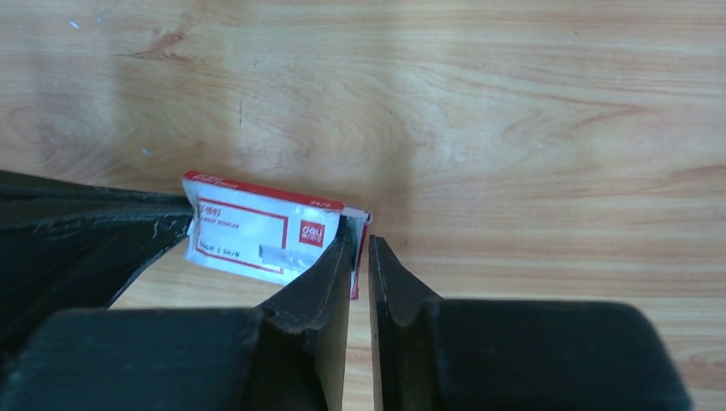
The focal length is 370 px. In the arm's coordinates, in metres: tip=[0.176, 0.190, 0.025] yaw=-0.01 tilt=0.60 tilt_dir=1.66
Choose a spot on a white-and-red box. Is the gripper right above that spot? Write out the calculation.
White-and-red box: pixel (263, 229)
Spot straight below the gripper: (348, 234)
Gap right in the picture ≈ -0.034 m
Gap up in the picture ≈ 0.006 m
Picture right, in the arm's axes = (cos(yaw), sin(yaw)) = (cos(-0.01), sin(-0.01)) = (1.000, -0.010)
Picture up, in the arm's axes = (-sin(yaw), cos(yaw)) = (0.010, 1.000)
Move = gap right × picture right + gap up × picture up = -0.034 × (1.000, -0.010) + 0.006 × (0.010, 1.000) = (-0.034, 0.006) m
Goal = tip + move = (0.176, 0.190) + (-0.034, 0.006) = (0.142, 0.196) m
Length of the move = √((-0.034)² + 0.006²) = 0.035 m
Lined up (within 0.02 m)? 0.035 ≥ 0.02, so no
